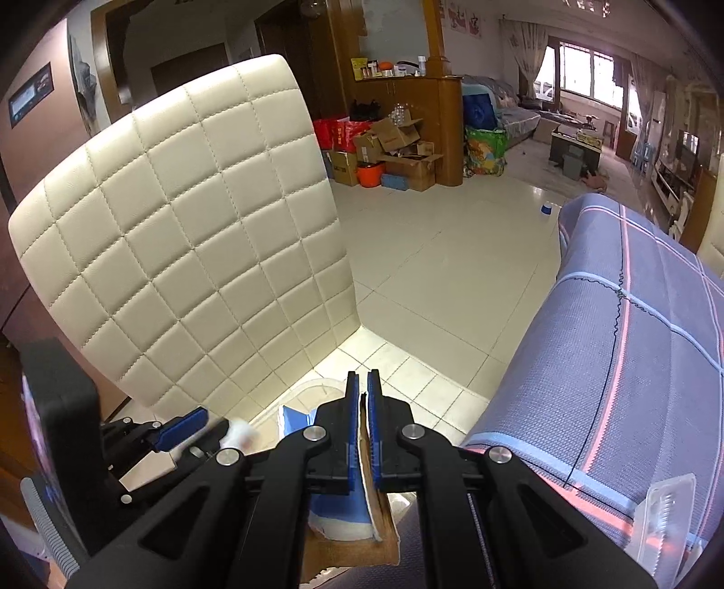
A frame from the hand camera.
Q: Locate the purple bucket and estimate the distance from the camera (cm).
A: no purple bucket in view
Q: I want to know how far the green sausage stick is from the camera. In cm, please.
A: not in frame
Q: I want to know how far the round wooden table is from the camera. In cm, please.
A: round wooden table not visible
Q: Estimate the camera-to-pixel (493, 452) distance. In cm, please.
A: 6.6
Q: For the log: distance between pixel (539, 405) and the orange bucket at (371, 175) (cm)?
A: 218.9
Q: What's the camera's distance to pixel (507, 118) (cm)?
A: 247.1
